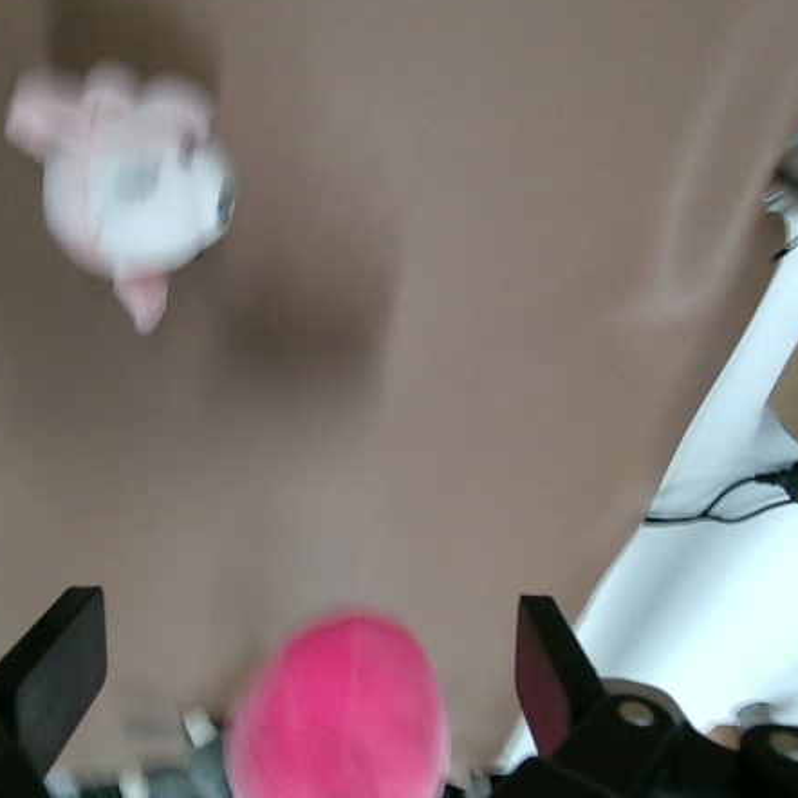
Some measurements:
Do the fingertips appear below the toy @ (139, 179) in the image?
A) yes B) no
A
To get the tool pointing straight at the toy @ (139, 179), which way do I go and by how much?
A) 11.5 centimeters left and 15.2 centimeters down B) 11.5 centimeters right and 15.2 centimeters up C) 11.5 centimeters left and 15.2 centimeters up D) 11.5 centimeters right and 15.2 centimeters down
C
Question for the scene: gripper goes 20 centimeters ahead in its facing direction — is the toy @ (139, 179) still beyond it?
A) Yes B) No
A
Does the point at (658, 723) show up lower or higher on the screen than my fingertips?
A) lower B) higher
A
